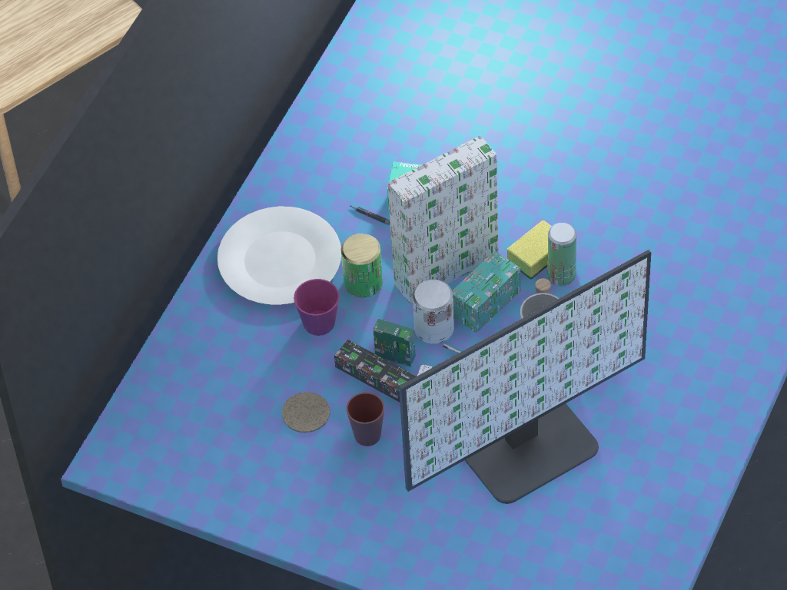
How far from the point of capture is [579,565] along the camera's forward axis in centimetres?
476.7

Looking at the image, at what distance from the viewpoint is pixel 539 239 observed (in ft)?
16.91

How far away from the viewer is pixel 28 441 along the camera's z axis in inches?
192.34

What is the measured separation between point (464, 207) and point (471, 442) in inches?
18.68

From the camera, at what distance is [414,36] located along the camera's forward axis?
217.85 inches

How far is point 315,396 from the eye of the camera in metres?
5.00

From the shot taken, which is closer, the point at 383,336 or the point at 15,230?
the point at 15,230

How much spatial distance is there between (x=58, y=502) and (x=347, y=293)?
67.3 cm

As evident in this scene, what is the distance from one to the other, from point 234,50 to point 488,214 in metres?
0.60

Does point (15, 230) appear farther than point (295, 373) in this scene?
No

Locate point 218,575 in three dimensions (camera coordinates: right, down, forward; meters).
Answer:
(-0.367, 0.589, 5.698)

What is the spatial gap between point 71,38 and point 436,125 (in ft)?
3.40

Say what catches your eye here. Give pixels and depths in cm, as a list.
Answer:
- sponge [531,250]: 513.9 cm

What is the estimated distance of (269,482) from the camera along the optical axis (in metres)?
4.90

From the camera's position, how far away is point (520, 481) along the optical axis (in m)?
4.87

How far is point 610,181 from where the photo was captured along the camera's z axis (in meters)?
5.28

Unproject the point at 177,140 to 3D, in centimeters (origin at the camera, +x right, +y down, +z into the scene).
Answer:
(-40.5, -28.9, 509.8)

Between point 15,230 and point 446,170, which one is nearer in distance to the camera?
point 15,230
